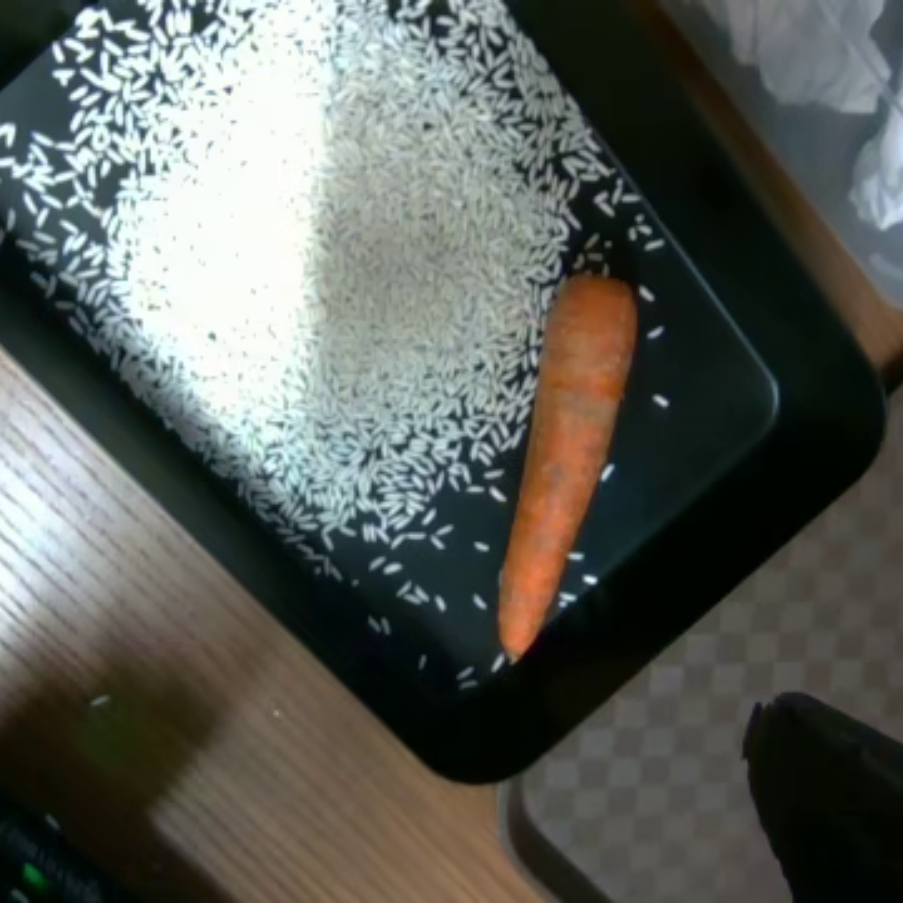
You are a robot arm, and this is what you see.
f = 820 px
Nudging the carrot sideways with fingers on its right side in the camera's view: away from the gripper or toward the gripper?
(A) toward the gripper (B) away from the gripper
Answer: A
Would cropping away the right half of the photo leave the part of the black tray at (746, 462) in it?
(A) no (B) yes
Answer: A
Taking max over x of the image's centre point and the carrot, which would be picked, the centre or the object?
(A) the object (B) the centre
Answer: A
